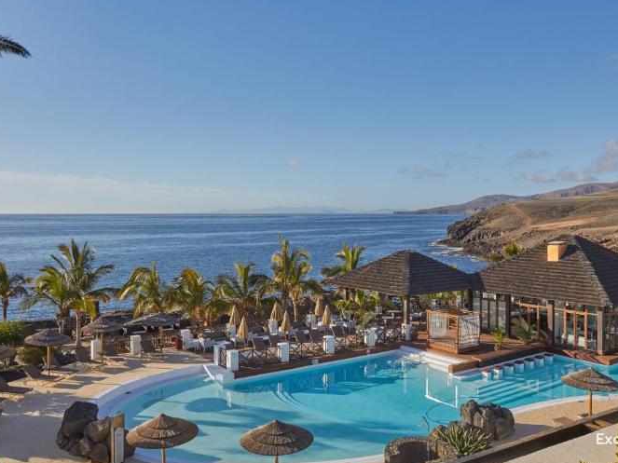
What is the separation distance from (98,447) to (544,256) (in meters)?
19.8

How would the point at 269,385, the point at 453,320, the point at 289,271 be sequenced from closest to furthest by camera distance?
1. the point at 269,385
2. the point at 453,320
3. the point at 289,271

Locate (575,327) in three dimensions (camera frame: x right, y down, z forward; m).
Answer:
(10.66, 3.84, 21.07)

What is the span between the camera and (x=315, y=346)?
21.1 m

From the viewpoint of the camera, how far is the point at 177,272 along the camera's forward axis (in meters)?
69.6

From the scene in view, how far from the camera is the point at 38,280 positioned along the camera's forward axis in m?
21.9

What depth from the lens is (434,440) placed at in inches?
417

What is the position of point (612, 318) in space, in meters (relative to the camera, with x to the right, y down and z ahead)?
(11.96, 3.41, 20.77)

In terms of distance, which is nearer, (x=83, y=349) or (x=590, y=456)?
(x=590, y=456)

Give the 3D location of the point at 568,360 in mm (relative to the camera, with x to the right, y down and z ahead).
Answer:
(10114, 5062, 20587)

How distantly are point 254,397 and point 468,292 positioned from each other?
13204 millimetres

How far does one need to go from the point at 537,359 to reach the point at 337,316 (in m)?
9.66

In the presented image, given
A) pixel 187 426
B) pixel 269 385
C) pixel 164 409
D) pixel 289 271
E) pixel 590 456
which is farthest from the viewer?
pixel 289 271

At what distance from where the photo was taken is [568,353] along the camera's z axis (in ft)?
68.2

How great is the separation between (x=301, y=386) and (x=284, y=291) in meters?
9.84

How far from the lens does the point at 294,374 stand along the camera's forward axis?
19085 millimetres

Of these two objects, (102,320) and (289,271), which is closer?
(102,320)

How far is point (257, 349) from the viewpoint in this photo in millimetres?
20104

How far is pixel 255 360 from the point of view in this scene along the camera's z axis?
1915 centimetres

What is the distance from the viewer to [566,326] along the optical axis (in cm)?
2159

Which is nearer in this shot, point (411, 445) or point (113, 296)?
point (411, 445)

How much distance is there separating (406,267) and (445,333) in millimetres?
3287

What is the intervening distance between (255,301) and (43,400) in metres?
12.3
